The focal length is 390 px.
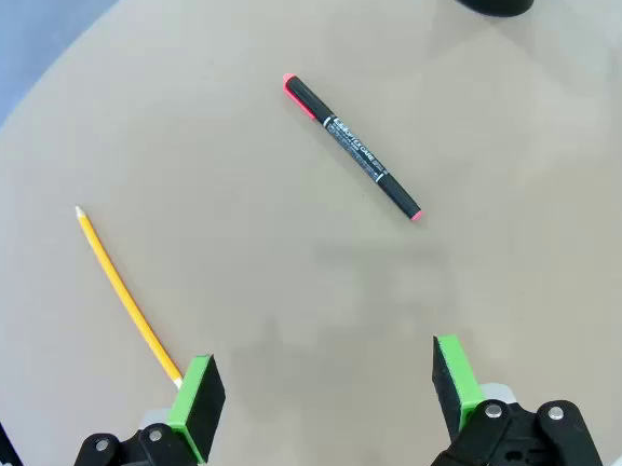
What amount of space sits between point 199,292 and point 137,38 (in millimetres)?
244

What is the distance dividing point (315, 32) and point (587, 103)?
0.708ft

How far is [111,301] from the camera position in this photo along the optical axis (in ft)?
0.916

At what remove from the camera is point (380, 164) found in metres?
0.246

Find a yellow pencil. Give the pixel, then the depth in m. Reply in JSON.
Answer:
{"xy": [126, 296], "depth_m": 0.271}

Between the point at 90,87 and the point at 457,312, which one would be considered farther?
the point at 90,87

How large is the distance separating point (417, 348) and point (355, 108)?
167 mm

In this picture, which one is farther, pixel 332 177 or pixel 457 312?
pixel 332 177

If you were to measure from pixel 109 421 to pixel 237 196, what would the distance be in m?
0.213

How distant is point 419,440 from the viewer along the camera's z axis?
0.739 ft

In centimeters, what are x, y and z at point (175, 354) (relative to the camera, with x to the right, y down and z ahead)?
(-9.9, 8.7, 26.4)

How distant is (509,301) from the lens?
227 mm

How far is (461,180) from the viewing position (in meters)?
0.243

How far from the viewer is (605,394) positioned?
0.665 feet

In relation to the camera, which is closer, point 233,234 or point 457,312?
point 457,312

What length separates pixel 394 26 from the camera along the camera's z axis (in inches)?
10.45

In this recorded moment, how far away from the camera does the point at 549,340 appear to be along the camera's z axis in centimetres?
21.8

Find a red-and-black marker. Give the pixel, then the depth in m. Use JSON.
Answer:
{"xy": [352, 147], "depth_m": 0.251}

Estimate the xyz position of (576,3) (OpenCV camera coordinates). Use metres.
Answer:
(0.226, -0.202, 0.240)
